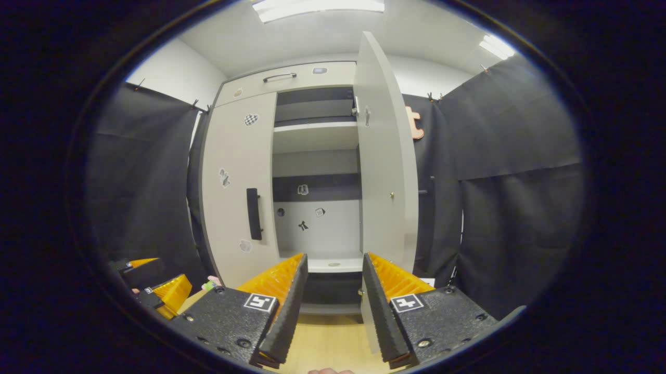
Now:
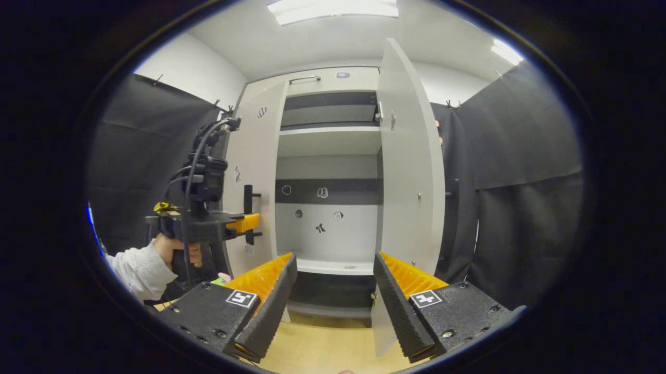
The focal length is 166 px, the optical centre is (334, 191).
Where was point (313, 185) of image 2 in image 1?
[293, 182]
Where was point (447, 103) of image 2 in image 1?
[429, 95]
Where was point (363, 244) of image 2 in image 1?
[347, 240]
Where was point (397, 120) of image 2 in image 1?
[371, 114]
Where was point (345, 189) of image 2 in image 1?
[325, 185]
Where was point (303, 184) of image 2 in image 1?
[282, 182]
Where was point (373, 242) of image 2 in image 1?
[357, 237]
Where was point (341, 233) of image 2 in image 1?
[324, 230]
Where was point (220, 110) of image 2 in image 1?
[199, 110]
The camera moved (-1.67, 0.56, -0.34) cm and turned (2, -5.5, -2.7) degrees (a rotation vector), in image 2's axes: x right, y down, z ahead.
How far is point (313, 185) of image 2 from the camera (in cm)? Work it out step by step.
In image 1: (293, 182)
Lens distortion: small
Without the rotation = (293, 182) rotated by (-2, 5.5, 2.7) degrees = (310, 186)
Shift in x = 310 - 313 = -3 px, too small to triangulate
Estimated depth ≈ 74.5 cm
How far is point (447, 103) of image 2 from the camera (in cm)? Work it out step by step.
In image 1: (429, 95)
Lens distortion: too large to triangulate
Estimated depth ≈ 89.3 cm
